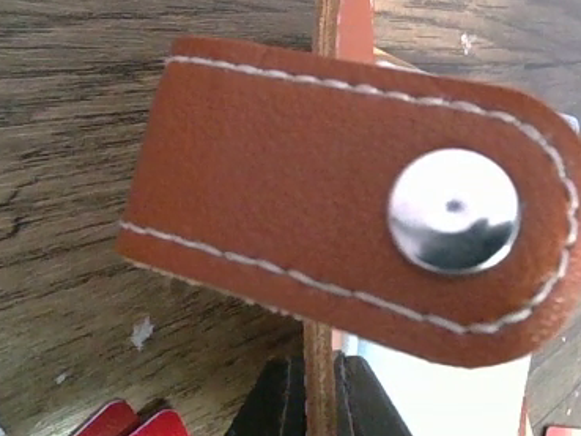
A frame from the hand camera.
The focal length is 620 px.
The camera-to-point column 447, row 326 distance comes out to 42 mm.
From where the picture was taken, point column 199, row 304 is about 119 mm away.
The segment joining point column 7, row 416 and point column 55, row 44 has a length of 58 mm.
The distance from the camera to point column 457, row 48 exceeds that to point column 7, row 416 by 84 mm.
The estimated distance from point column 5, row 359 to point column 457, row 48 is 145 mm.
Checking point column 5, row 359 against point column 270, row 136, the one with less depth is point column 270, row 136.
